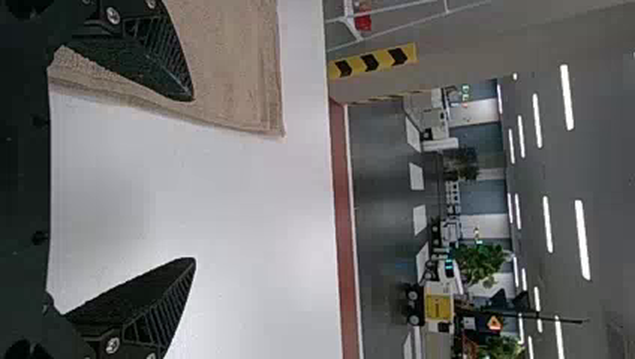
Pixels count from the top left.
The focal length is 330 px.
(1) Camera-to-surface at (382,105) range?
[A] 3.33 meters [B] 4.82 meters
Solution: B
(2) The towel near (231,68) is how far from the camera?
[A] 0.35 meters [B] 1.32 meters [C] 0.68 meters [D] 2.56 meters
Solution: A
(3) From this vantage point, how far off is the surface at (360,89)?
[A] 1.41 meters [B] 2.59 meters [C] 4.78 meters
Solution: B
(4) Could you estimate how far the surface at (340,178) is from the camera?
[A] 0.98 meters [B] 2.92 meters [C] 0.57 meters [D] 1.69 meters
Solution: B
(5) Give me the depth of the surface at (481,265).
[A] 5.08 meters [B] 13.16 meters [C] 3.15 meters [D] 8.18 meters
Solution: D
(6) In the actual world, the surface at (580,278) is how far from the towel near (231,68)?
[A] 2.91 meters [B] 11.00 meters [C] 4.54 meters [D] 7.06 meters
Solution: D
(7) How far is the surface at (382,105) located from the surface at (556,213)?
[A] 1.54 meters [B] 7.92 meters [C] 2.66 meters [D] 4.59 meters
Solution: D
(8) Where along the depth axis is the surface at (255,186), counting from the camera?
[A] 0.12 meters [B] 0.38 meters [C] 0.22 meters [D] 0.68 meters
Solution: B
